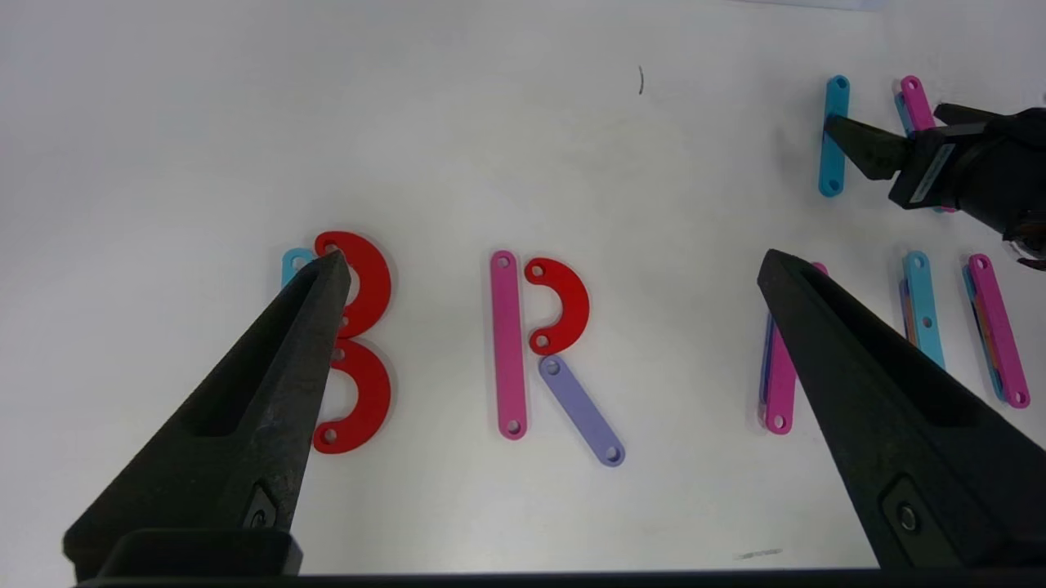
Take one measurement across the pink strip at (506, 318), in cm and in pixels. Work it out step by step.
Real size ≈ 13.0 cm
Edge pixels: (502, 250), (513, 439)
Size in the image = √((513 − 502)² + (439 − 250)²) = 189 px
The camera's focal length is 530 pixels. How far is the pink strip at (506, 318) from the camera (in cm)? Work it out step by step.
Distance from the camera = focal length × real size ÷ size in the image = 530 × 13.0 ÷ 189 = 36.5 cm
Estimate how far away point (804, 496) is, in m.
0.38
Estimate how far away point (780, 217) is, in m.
0.43
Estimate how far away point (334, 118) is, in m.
0.38
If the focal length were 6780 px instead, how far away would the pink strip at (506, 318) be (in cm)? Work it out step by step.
Distance from the camera = focal length × real size ÷ size in the image = 6780 × 13.0 ÷ 189 = 466.3 cm
